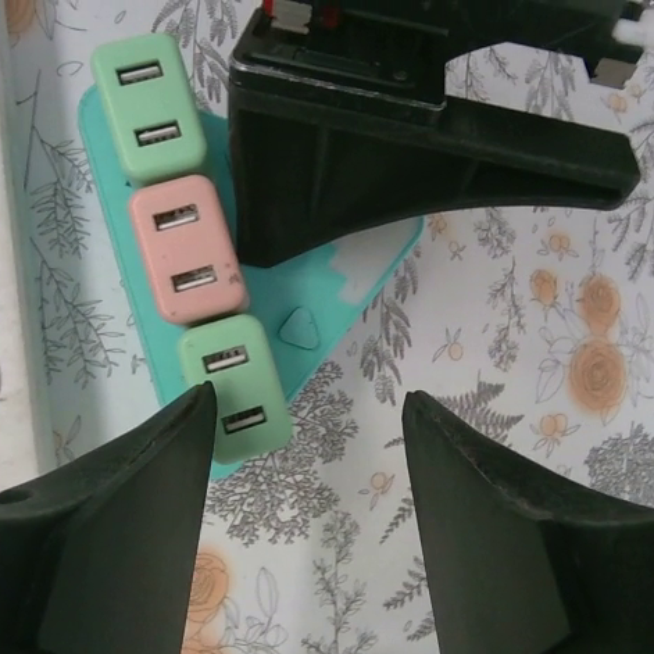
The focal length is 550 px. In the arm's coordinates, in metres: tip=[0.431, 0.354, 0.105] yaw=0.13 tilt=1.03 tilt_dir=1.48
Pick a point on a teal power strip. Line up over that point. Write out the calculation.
Teal power strip: at (333, 340)
Where the gripper would land: (297, 401)
Offset right in the picture ≈ 0.026 m
Offset up in the picture ≈ 0.022 m
Picture right, in the arm's axes = (cos(yaw), sin(yaw)) = (cos(0.13), sin(0.13)) = (0.992, 0.130)
Picture up, in the arm's axes = (-sin(yaw), cos(yaw)) = (-0.130, 0.992)
Move = offset right × picture right + offset up × picture up = 0.026 × (0.992, 0.130) + 0.022 × (-0.130, 0.992) = (0.023, 0.025) m
New position = tip + move = (0.431, 0.354) + (0.023, 0.025) = (0.454, 0.379) m
Distance to move = √(0.023² + 0.025²) = 0.034 m
Lined up already (within 0.02 m)? 0.034 ≥ 0.02, so no
